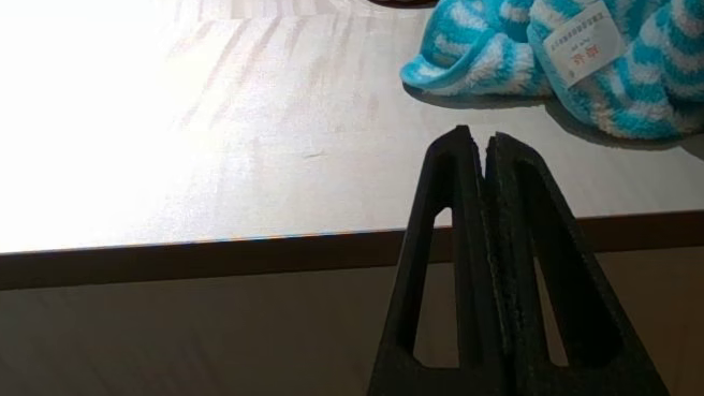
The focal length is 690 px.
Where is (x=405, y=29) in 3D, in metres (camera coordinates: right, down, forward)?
(0.031, -0.099, 0.403)

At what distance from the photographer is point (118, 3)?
0.468 metres

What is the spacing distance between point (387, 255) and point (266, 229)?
0.049 metres

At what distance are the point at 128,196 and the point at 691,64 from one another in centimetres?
24.1

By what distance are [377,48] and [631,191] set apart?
6.85 inches

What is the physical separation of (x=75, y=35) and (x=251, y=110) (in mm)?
154

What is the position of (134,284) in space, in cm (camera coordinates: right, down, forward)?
(-8.7, 3.5, 29.0)

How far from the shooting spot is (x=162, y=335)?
12.18 inches

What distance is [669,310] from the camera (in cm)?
29.5

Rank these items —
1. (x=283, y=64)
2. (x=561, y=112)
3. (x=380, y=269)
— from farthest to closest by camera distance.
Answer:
(x=283, y=64), (x=561, y=112), (x=380, y=269)

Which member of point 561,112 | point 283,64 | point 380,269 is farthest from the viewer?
point 283,64

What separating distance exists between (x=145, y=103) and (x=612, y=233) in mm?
238

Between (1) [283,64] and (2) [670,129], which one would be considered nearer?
(2) [670,129]

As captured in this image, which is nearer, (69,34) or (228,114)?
(228,114)

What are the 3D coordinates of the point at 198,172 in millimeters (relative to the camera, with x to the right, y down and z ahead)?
(-67, -11, 312)

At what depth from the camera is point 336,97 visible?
1.149ft

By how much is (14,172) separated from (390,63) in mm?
187

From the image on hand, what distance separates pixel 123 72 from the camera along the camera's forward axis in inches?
15.41

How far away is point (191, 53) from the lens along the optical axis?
0.403 m

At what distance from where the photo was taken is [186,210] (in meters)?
0.292

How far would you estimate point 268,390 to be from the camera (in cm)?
33.2

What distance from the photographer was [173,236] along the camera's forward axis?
0.921ft

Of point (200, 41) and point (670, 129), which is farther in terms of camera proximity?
point (200, 41)
